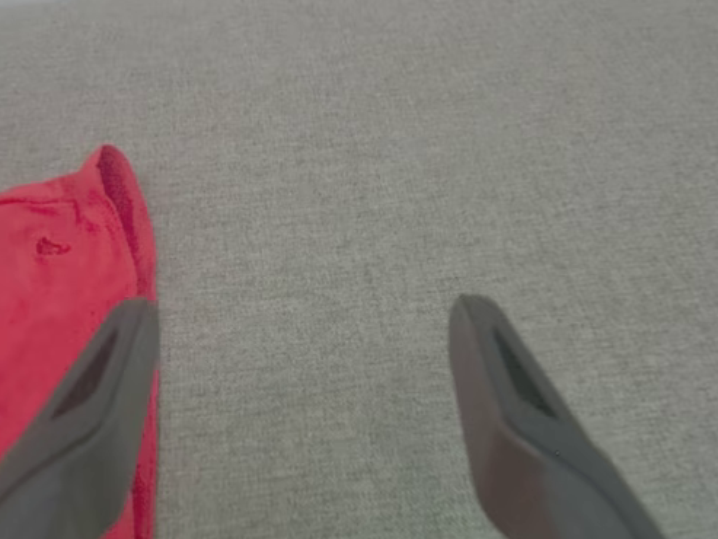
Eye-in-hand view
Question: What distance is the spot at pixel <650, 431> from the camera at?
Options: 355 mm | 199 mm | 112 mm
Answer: 199 mm

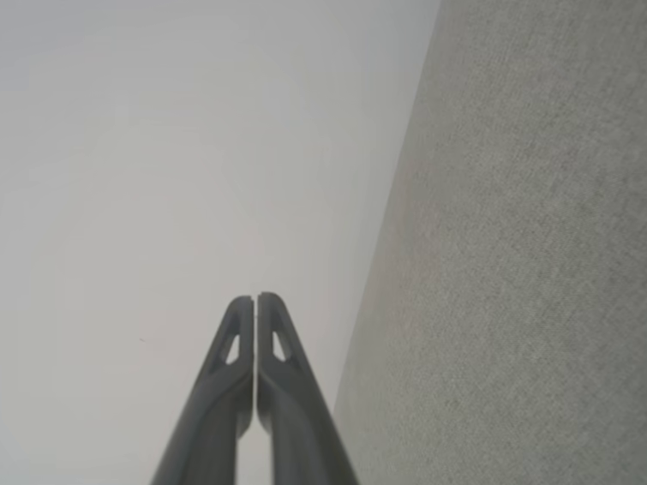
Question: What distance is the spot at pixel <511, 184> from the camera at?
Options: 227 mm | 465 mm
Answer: 227 mm

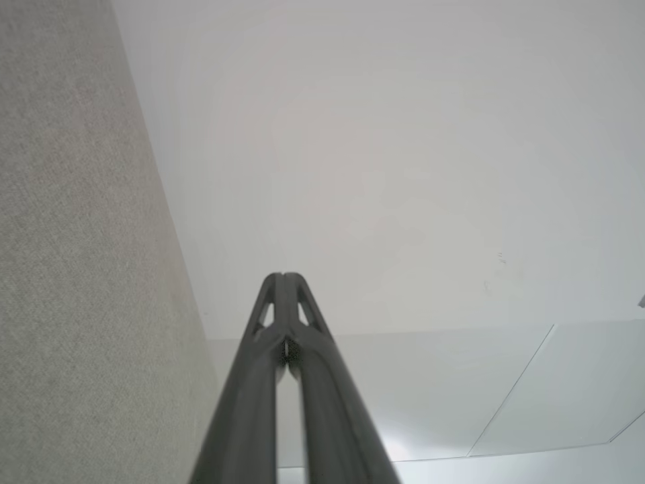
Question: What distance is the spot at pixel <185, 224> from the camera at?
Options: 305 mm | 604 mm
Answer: 604 mm

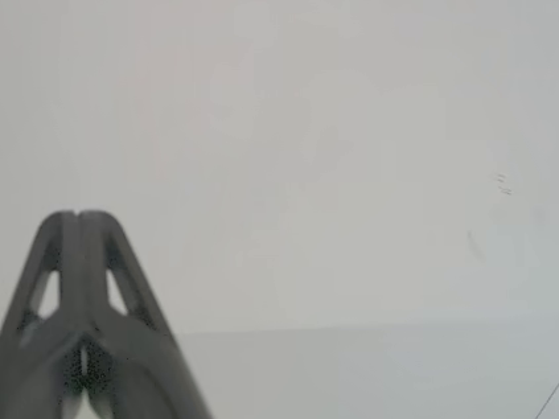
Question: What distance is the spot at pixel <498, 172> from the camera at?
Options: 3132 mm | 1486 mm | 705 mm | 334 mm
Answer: 705 mm

